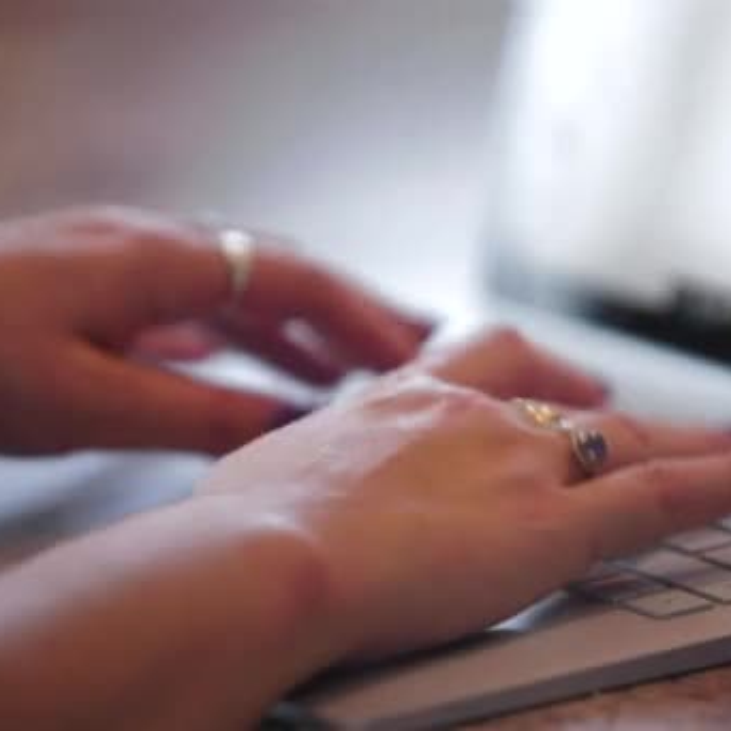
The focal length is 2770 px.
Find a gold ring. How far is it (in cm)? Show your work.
Position in the image: (578, 437)
Edge pixels: (516, 398), (605, 462)
Span in pixels = √((605 - 516)² + (462 - 398)²) = 110 px
True span ≈ 2.4 cm
Depth = focal length · true span / span in pixels = 2770 · 2.4 / 110 = 60.4 cm
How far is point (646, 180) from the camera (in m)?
0.768
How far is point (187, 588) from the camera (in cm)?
51.4
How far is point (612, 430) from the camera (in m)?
0.618
